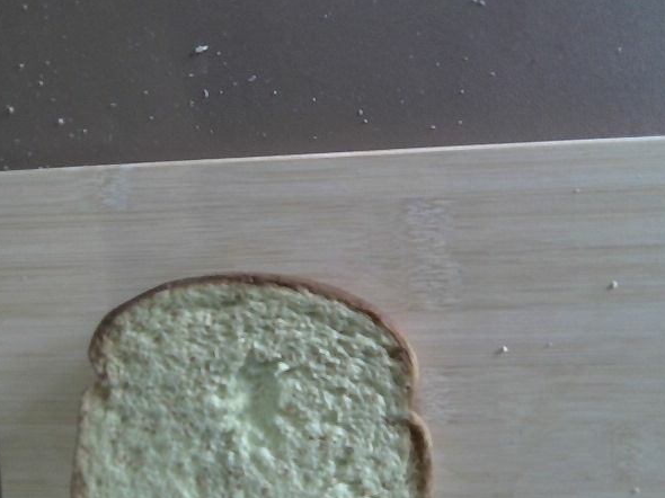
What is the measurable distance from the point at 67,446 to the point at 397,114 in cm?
16.8

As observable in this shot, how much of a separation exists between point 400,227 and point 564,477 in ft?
0.320

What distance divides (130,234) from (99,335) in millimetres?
37

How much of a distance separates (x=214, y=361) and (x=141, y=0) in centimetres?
14.2

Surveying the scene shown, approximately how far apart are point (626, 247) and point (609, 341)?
0.103 ft

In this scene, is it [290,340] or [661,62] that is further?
[661,62]

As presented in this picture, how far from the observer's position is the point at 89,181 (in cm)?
18.5

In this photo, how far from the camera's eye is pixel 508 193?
0.563ft

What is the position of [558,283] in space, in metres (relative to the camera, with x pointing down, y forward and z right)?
(0.011, 0.170, 0.074)

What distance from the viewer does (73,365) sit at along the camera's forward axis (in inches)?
7.29

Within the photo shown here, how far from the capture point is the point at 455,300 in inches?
6.81

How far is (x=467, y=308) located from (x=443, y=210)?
0.034m

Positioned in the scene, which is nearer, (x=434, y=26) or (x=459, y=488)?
(x=459, y=488)

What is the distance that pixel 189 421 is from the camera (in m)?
0.163

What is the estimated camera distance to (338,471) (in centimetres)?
16.0

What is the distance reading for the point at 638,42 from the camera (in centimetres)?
18.6

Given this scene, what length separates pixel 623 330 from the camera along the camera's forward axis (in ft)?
0.553

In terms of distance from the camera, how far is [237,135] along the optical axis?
7.84 inches

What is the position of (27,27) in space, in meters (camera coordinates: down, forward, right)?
(-0.087, 0.206, -0.120)

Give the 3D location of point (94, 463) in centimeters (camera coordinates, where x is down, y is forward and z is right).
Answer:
(6.8, 16.5, -7.5)

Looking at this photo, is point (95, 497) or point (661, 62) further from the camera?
point (661, 62)
